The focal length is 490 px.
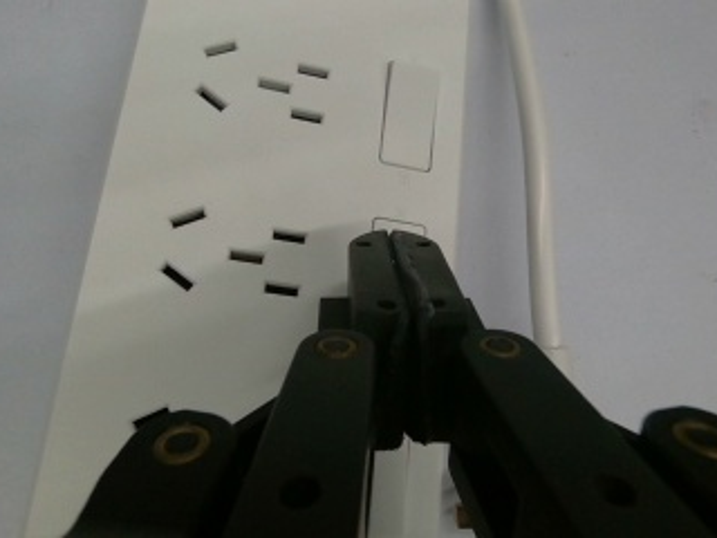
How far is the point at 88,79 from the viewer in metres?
0.137

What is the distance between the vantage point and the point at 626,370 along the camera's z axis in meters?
0.160

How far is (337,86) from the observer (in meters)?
0.127

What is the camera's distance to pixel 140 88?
0.379 feet

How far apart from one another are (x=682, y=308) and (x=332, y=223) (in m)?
0.132

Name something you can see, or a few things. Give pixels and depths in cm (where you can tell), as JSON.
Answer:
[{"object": "white power strip", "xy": [252, 225], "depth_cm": 11.5}, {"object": "small rocker switch", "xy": [397, 225]}]

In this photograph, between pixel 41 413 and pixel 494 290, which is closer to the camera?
pixel 41 413

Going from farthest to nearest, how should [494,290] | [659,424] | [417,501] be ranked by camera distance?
1. [494,290]
2. [417,501]
3. [659,424]

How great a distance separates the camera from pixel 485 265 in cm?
15.5

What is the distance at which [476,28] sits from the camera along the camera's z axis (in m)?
0.171

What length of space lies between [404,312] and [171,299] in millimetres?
57

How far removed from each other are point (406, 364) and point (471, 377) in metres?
0.014

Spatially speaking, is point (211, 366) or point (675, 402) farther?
point (675, 402)

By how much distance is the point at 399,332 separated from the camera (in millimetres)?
80

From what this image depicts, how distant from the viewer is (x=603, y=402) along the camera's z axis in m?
0.156

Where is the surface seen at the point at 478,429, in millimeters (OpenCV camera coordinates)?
(17, 23, 69)

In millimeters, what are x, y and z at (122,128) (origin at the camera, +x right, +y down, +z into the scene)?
(-55, -33, 113)

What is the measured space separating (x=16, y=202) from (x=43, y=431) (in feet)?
0.195
